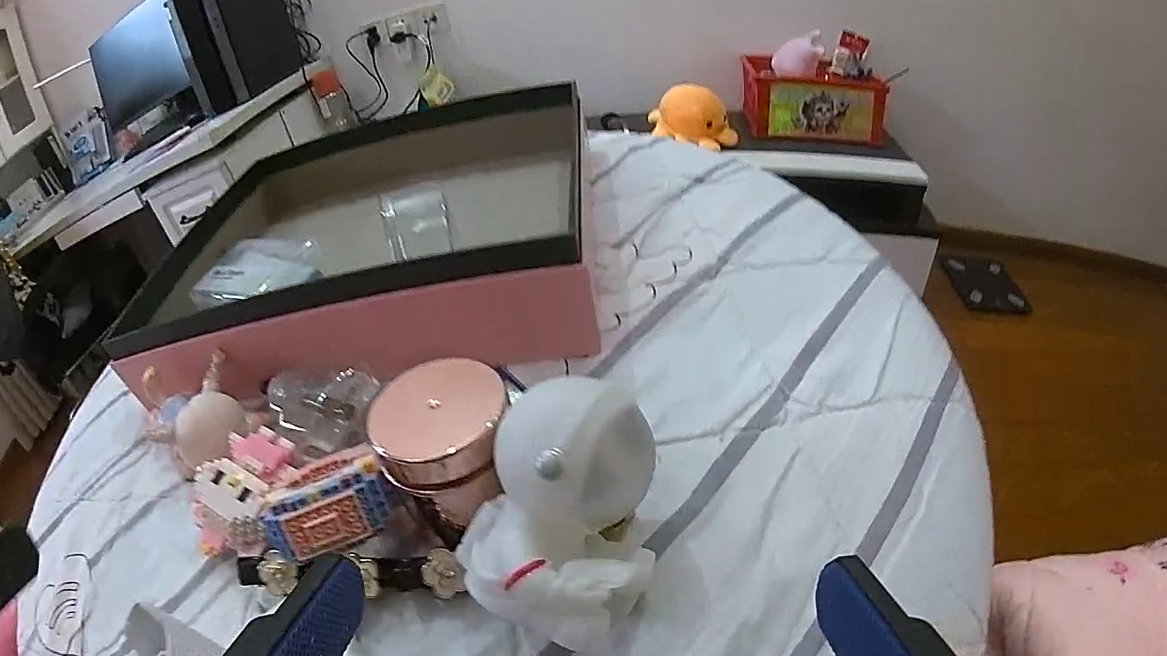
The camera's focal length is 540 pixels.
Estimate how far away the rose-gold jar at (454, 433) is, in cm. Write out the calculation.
True span ≈ 4.4 cm
Edge pixels: (397, 485), (505, 389)
Span in the image = √((505 - 397)² + (485 - 389)²) = 144 px
Depth = focal length × true span / span in the image = 540 × 4.4 / 144 = 16.5 cm
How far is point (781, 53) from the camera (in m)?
0.992
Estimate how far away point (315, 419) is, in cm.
21.9
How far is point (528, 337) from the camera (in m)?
0.227
